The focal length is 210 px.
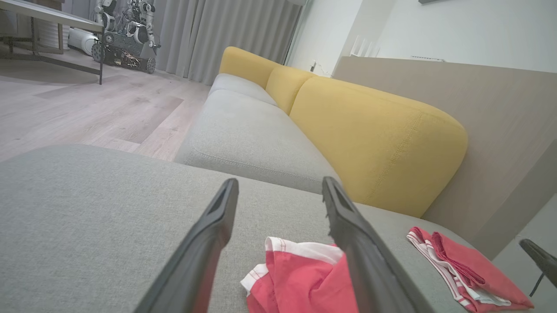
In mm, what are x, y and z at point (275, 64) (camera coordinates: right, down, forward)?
(-36, -1305, 2711)

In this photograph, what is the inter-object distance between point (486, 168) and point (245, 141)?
31.53 inches

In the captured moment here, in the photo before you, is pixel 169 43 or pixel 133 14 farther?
pixel 169 43

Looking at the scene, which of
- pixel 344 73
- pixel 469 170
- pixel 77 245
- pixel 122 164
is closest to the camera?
pixel 77 245

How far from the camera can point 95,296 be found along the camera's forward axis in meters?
0.180

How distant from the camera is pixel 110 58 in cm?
245.3

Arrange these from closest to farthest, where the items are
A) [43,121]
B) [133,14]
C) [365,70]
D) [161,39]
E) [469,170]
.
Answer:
[469,170], [43,121], [365,70], [133,14], [161,39]

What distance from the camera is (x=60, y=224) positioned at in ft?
0.744

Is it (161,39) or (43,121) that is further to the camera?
(161,39)

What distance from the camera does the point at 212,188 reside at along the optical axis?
1.269 feet

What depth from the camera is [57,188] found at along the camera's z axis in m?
0.271

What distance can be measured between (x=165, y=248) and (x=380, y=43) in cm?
211.3

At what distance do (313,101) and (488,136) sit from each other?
2.722 feet

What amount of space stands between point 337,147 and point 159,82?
247.7 centimetres

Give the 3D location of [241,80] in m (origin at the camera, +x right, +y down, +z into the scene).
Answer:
(-0.399, -0.918, 2.279)

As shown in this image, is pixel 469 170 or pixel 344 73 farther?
pixel 344 73

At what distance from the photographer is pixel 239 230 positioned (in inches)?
12.06

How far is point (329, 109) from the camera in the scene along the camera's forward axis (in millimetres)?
1093

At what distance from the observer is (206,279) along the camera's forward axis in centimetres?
6.6

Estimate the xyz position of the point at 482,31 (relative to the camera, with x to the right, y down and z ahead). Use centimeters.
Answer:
(103.4, -68.1, 101.1)

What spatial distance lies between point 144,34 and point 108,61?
1.853 ft

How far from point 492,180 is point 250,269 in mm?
826

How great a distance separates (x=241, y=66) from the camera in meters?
2.666
